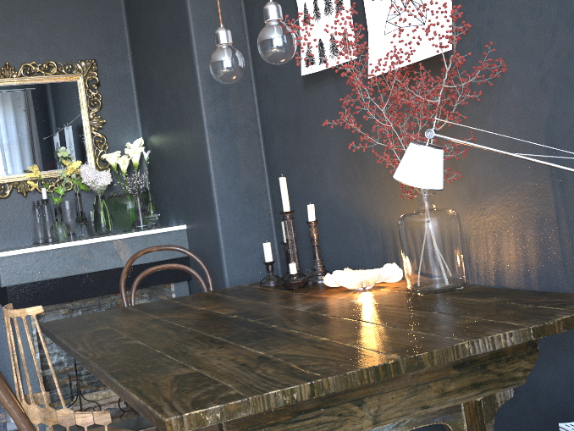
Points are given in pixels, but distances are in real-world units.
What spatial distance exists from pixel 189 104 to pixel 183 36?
34 cm

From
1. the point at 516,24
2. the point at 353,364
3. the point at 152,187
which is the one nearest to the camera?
the point at 353,364

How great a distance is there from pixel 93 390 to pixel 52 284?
0.91 meters

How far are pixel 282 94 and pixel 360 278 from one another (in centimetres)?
134

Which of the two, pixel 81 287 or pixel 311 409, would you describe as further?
pixel 81 287

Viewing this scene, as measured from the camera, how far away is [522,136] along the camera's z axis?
85.4 inches

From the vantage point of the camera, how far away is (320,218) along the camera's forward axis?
10.9ft

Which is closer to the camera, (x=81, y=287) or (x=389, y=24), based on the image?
(x=389, y=24)

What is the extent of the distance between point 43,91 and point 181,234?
4.02ft

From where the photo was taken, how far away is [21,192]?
423cm

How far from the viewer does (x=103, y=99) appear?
4.49 metres

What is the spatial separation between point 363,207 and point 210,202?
967 millimetres

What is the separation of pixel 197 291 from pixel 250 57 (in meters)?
1.28

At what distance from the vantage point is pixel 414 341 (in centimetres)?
160

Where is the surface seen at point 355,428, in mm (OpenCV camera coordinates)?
(145, 452, 1620)

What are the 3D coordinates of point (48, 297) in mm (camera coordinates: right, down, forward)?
(-1206, 416, 3760)

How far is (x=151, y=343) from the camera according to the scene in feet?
6.52

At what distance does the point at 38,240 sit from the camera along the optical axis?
13.8ft

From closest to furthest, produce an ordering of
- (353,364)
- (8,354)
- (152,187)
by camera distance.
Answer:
(353,364) < (8,354) < (152,187)

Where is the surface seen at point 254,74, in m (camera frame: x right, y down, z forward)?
(-0.16, -0.71, 3.72)

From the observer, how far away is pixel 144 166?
15.1 ft

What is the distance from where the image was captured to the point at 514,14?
2.13 m

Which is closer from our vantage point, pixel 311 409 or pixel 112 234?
pixel 311 409
